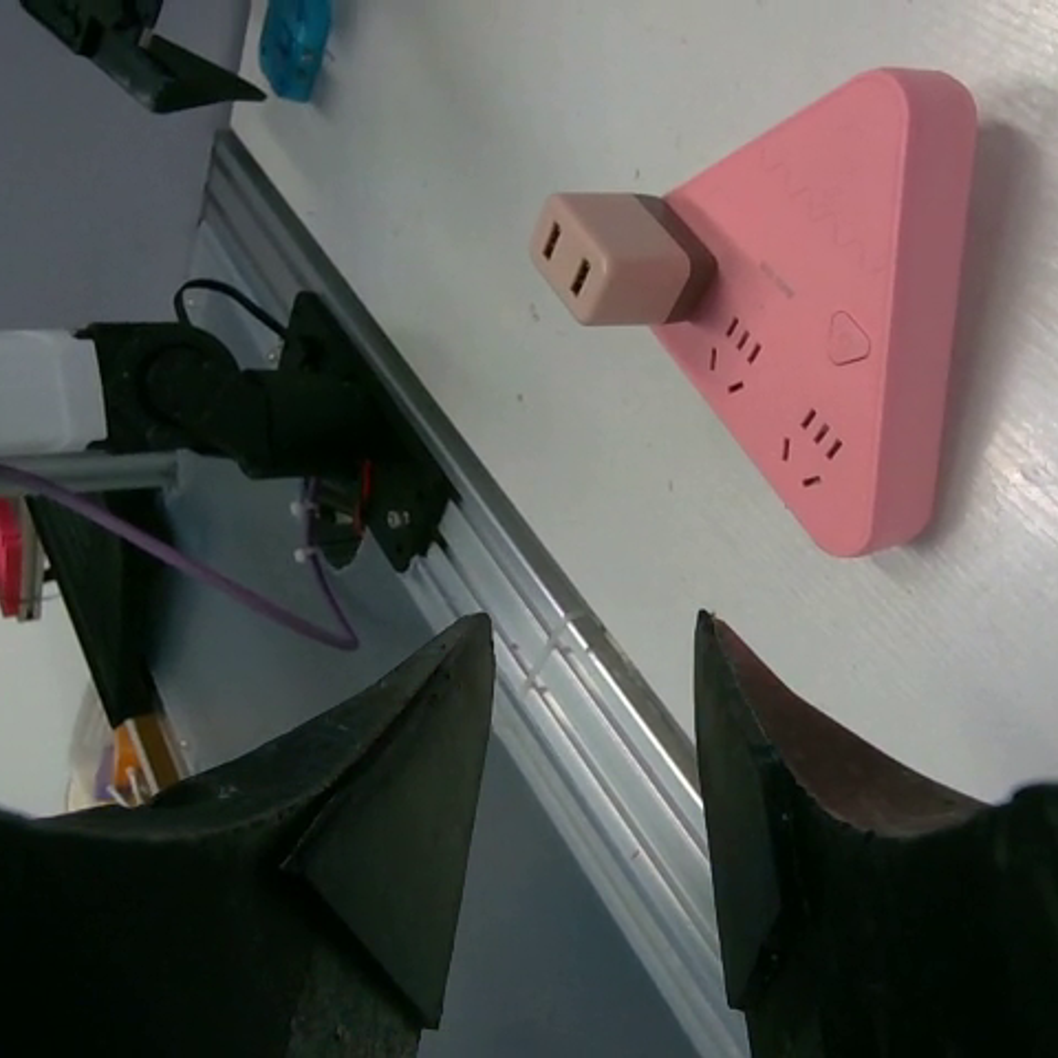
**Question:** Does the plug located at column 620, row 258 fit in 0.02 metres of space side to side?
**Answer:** no

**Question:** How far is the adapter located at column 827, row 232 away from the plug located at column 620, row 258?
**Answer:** ~0.060 metres

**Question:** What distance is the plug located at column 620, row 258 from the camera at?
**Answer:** ~0.255 metres

